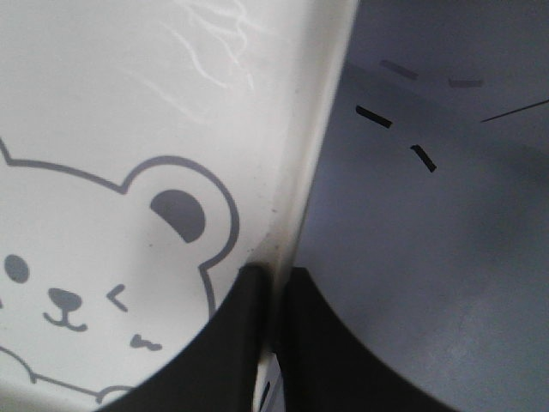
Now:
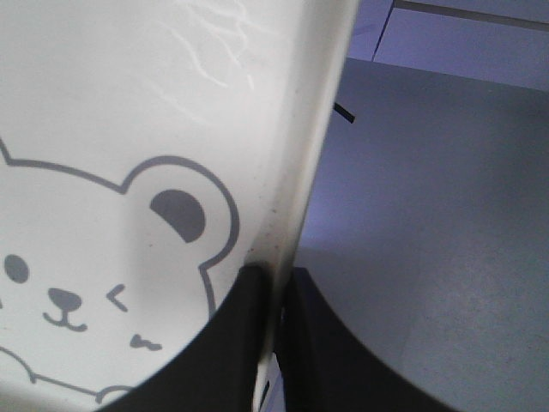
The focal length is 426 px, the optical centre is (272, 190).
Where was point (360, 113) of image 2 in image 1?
[446, 167]
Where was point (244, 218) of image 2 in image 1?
moved
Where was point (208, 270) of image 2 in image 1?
moved
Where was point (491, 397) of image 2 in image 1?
out of view
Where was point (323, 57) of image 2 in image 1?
moved
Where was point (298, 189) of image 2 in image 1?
moved
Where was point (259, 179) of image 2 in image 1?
moved
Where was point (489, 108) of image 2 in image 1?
out of view
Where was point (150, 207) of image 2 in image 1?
moved
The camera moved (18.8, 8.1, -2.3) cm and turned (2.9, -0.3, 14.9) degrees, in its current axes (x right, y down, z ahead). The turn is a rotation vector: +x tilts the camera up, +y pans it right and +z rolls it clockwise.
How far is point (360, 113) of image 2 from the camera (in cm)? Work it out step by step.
In image 1: (446, 167)
Lens distortion: small
With the camera's turn undone = (446, 167) rotated by (-2.9, 0.3, -14.9) degrees = (439, 144)
Parallax in x = 439 - 360 = 79 px
Pixels from centre = 439 - 272 = 167 px
Depth = (focal length * move right - pixels from centre * move ahead) / parallax = (426 * 18.8 - 167 * (-2.3)) / 79 = (8008.8 - (-384.1)) / 79 = 8392.9 / 79 = 106.2 cm
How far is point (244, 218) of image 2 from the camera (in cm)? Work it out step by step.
In image 1: it moved, so can't triangulate
Estimated depth: about 11.9 cm
